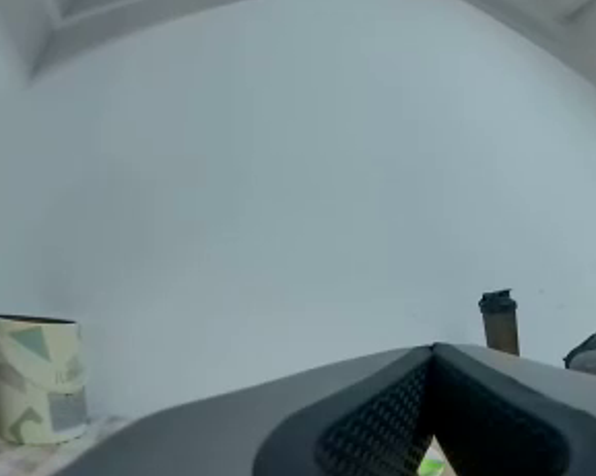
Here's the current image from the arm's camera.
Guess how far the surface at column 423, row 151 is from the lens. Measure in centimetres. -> about 88.7 centimetres
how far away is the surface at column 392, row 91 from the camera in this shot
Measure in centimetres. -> about 90.8 centimetres
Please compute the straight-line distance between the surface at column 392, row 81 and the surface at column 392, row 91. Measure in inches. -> about 1.7 inches
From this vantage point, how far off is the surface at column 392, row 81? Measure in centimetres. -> about 91.3 centimetres
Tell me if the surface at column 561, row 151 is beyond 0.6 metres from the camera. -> yep
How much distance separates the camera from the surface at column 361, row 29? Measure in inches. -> about 36.6 inches
